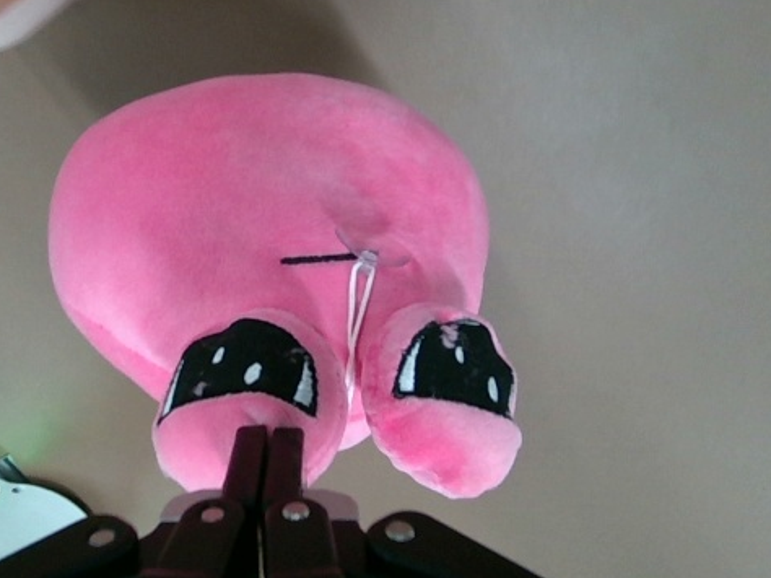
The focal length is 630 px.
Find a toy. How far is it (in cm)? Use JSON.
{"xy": [269, 238], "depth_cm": 21.6}
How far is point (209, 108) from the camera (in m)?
0.245
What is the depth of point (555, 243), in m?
0.484
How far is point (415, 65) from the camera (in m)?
0.448
